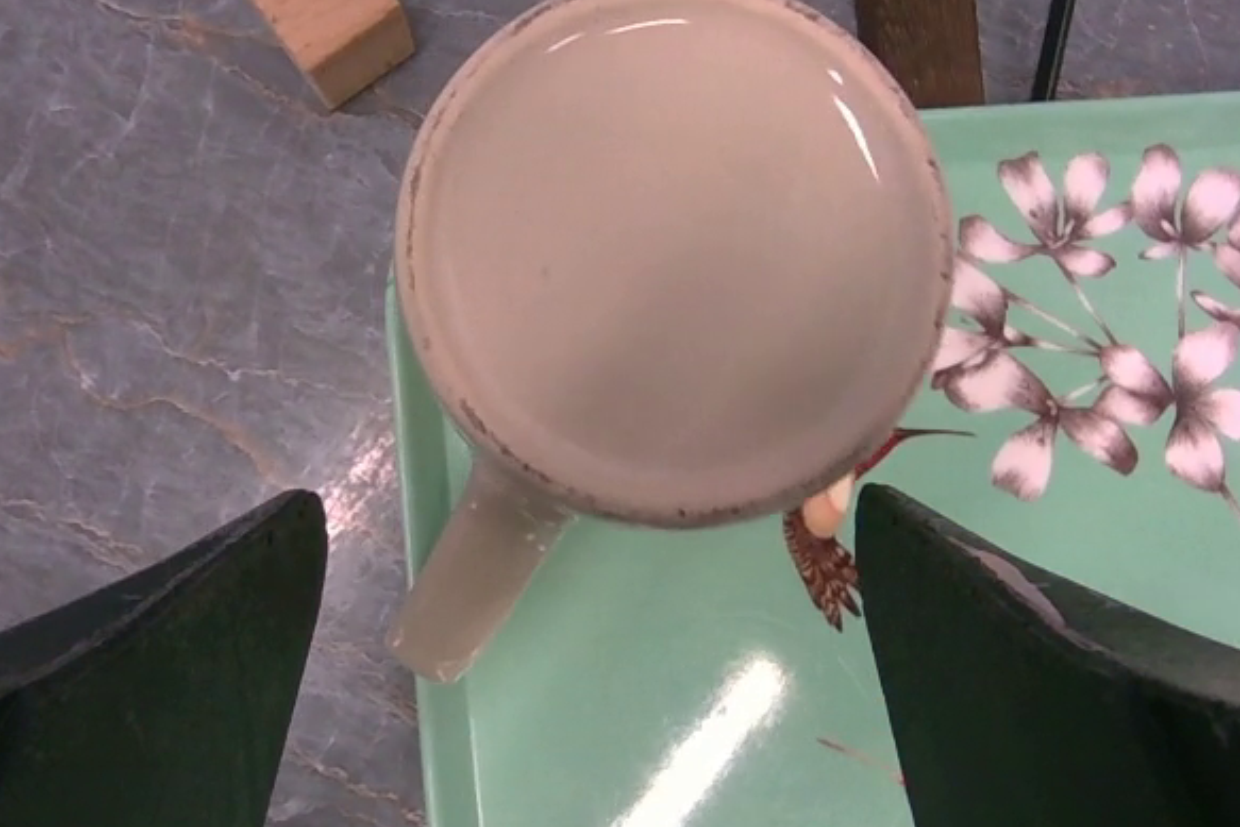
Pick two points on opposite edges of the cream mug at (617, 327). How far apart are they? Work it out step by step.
Real size ≈ 6.9 cm
Endpoints: (406, 325), (938, 331)
Size in the image = √((938 − 406)² + (331 − 325)²) = 532 px
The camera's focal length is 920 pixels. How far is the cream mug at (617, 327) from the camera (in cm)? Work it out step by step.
Depth = focal length × real size ÷ size in the image = 920 × 6.9 ÷ 532 = 11.9 cm
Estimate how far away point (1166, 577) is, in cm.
26.3
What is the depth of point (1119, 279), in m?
0.266
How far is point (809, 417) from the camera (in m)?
0.118
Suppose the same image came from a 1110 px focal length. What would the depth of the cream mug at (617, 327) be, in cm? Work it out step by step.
Depth = focal length × real size ÷ size in the image = 1110 × 6.9 ÷ 532 = 14.4 cm
